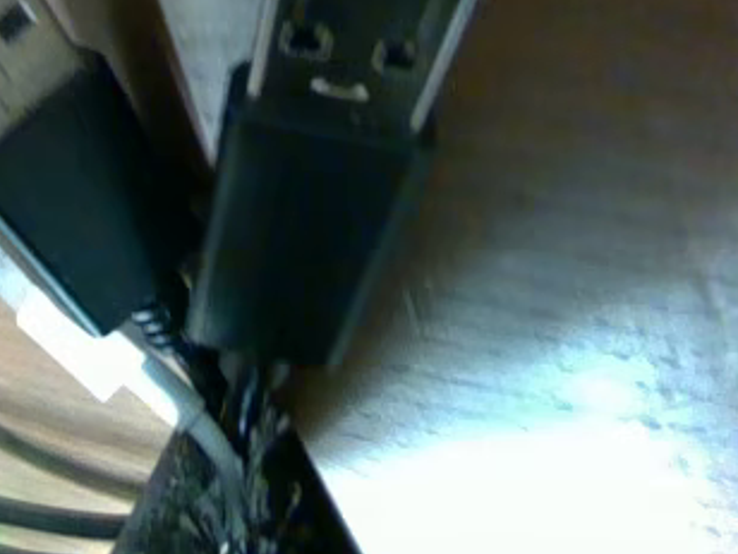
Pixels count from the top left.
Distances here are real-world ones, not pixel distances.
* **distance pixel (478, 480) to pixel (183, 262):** 4 centimetres
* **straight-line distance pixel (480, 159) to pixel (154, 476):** 4 centimetres
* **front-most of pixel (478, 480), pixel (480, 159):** pixel (480, 159)
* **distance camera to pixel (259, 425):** 8 centimetres
